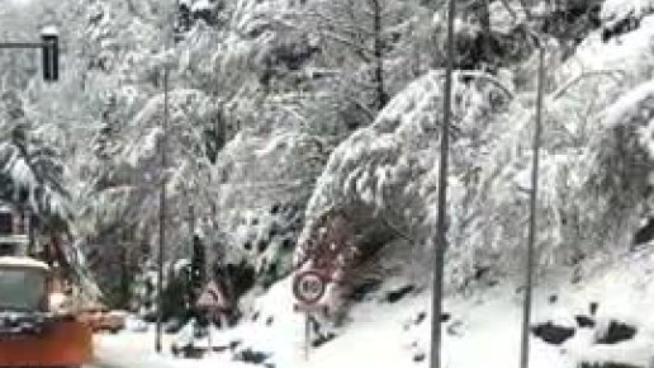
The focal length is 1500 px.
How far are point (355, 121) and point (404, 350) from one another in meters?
10.4

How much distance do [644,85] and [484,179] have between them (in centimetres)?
934

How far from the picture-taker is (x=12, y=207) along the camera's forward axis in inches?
2607

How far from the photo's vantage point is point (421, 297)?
37.1 metres

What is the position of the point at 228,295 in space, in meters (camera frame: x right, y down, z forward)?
(-3.36, 3.79, 51.13)

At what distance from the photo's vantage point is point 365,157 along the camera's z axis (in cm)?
3707

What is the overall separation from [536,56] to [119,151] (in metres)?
25.7

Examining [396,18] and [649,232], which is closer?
[649,232]

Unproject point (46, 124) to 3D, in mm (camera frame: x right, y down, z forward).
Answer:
(-13361, -2806, 70554)

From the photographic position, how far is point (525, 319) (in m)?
25.4

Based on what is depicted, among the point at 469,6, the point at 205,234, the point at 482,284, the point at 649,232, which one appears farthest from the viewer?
the point at 205,234

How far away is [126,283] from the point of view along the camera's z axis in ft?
222

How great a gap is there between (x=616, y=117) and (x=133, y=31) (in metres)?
47.8

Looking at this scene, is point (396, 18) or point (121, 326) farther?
point (121, 326)

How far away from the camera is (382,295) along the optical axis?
38.7 meters

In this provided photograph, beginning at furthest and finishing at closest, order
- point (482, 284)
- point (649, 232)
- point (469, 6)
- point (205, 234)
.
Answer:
point (205, 234)
point (469, 6)
point (482, 284)
point (649, 232)

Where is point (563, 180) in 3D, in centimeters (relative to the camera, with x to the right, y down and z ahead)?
(458, -6, 2963)

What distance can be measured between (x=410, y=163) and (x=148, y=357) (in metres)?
11.3

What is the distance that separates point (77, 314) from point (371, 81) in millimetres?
15968

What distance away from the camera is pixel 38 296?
27.8m

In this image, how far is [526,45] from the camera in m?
38.9

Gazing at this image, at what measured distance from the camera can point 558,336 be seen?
95.3 ft

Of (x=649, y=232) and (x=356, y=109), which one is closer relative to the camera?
(x=649, y=232)
